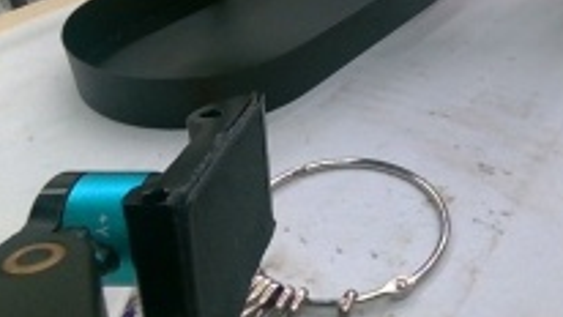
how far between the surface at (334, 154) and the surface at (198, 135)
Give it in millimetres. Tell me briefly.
The distance from the surface at (334, 154) to the surface at (198, 135) is 197 millimetres.
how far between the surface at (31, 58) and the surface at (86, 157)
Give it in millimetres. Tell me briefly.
The distance from the surface at (31, 58) to the surface at (86, 157) is 125 millimetres.
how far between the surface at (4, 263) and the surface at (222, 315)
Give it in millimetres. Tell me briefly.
The distance from the surface at (4, 263) to the surface at (222, 315) is 28 millimetres.
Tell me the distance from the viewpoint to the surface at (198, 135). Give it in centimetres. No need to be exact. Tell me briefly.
The estimated depth of the surface at (198, 135) from the camera is 9 centimetres.
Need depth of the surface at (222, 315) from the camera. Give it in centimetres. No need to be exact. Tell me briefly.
The camera is separated from the surface at (222, 315) by 9 centimetres.
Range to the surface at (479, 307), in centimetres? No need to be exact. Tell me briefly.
The distance between the lens and the surface at (479, 307) is 21 centimetres.
